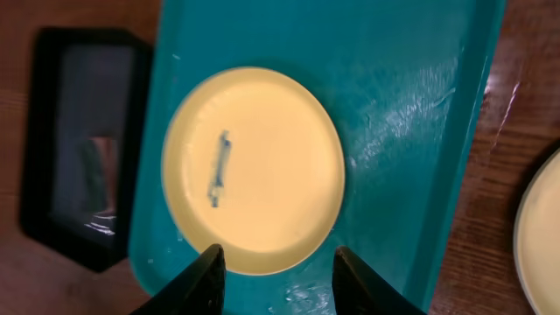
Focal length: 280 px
I need to center on the plate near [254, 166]. Shift left or right? Answer in a sentence. For alignment with the plate, the direction of travel is left.
